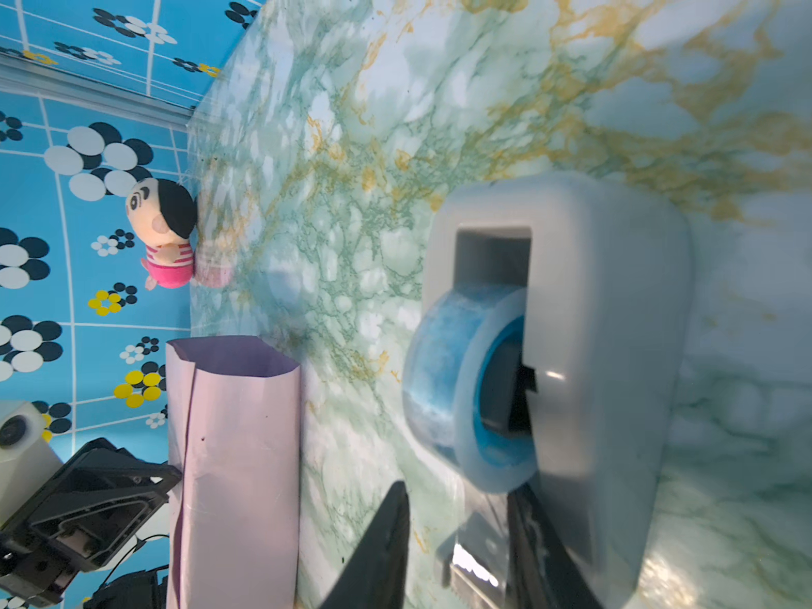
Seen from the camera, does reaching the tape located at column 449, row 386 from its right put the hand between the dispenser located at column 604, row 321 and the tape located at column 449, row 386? Yes.
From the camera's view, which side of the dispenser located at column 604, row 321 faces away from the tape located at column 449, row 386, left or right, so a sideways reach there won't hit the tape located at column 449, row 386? Right.
